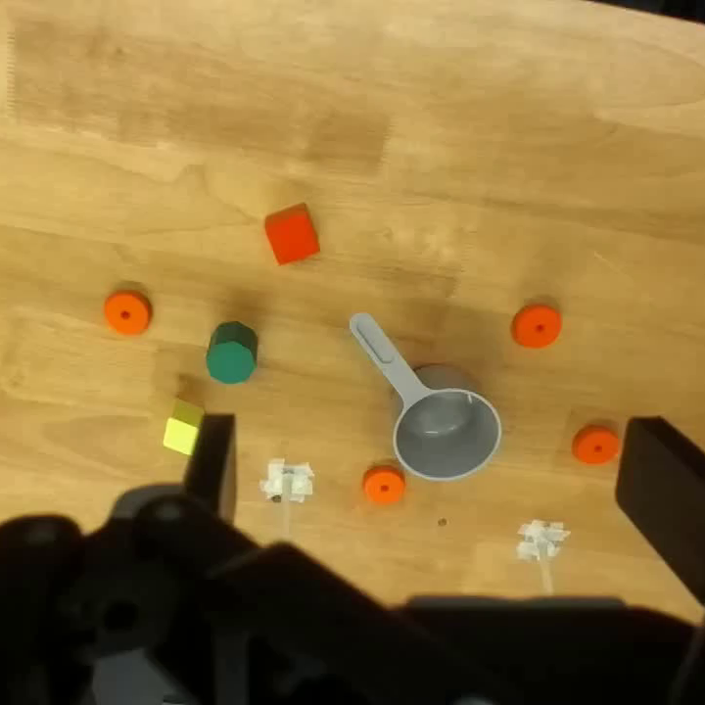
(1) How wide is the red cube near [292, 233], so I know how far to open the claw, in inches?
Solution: 1.4 inches.
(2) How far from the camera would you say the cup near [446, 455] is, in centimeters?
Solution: 61.9 centimeters.
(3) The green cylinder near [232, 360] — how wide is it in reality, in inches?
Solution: 1.5 inches.
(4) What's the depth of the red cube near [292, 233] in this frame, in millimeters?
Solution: 523 millimeters.
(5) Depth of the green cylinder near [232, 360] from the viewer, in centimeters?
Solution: 54.7 centimeters.
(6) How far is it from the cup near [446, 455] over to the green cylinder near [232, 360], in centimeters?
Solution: 20.9 centimeters.
